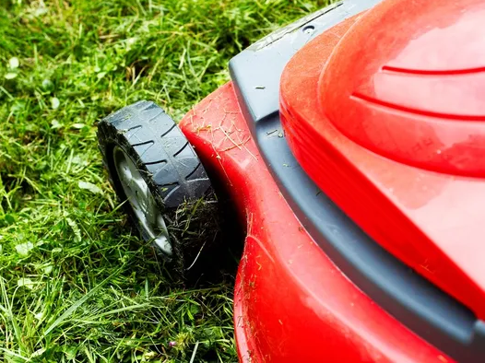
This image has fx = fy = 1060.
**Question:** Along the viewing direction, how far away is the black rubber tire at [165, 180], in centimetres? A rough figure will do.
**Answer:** 83 centimetres from the camera.

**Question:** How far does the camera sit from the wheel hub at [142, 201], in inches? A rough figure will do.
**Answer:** It's about 36 inches away.

